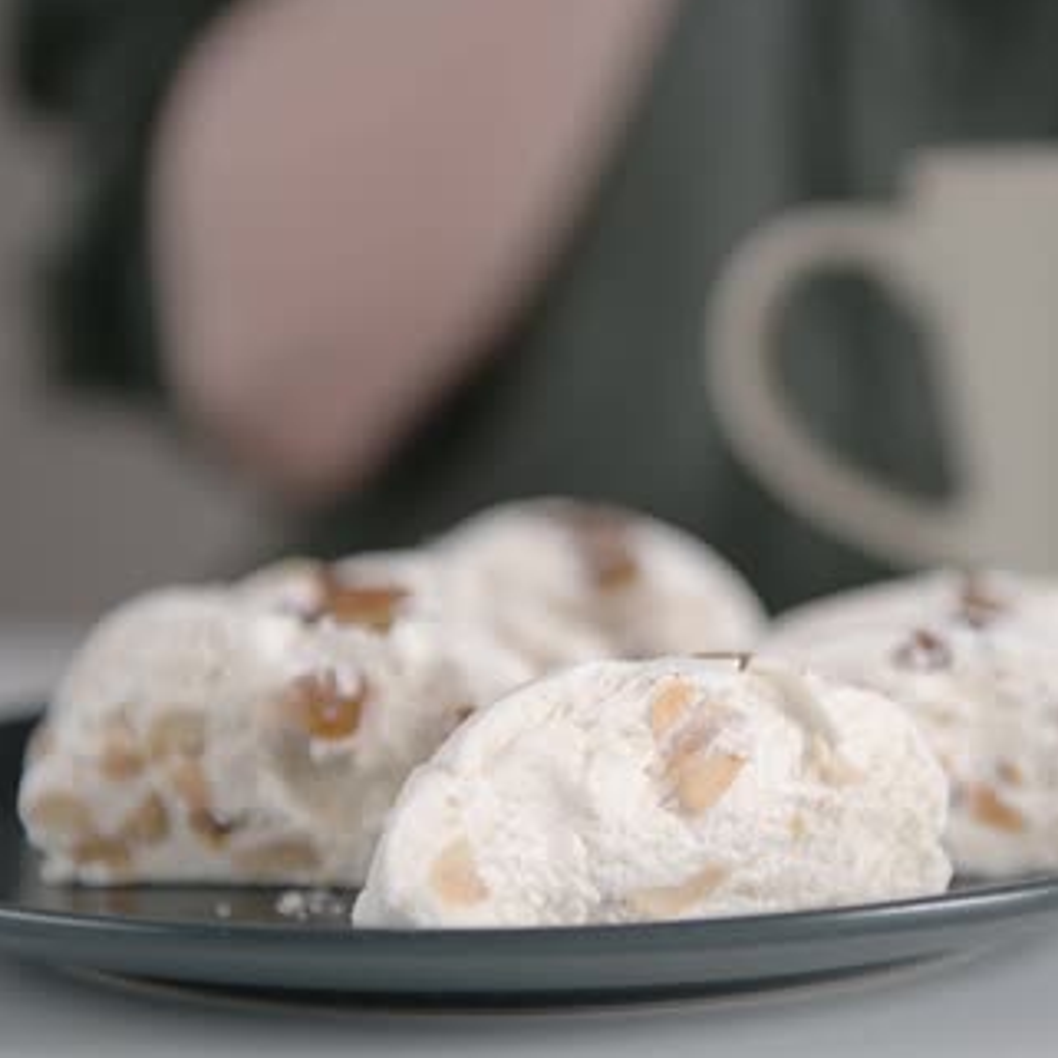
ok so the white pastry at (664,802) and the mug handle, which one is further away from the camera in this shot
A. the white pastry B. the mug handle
B
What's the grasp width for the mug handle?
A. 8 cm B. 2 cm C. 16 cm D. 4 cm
D
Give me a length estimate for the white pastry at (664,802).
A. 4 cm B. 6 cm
B
